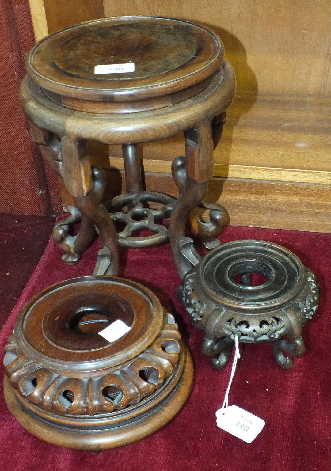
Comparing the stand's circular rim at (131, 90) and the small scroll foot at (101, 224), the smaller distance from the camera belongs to the stand's circular rim.
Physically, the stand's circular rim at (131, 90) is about 0.170 m in length.
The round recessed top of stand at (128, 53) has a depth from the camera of 0.728 m.
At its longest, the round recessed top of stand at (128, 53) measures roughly 0.183 m.
